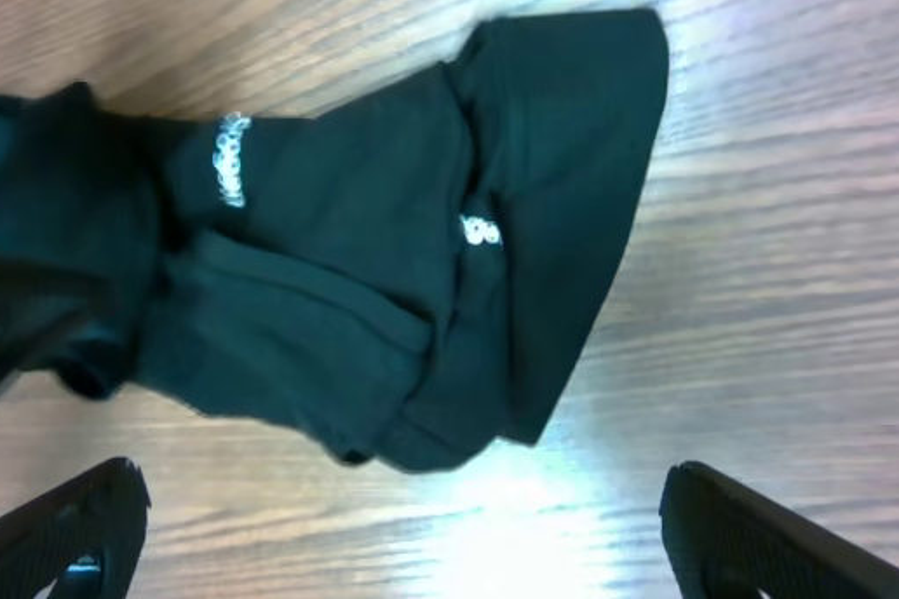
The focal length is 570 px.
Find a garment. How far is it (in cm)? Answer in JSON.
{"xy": [356, 258], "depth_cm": 24.5}
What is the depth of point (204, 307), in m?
0.280
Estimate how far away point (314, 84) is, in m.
0.283
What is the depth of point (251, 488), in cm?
34.3
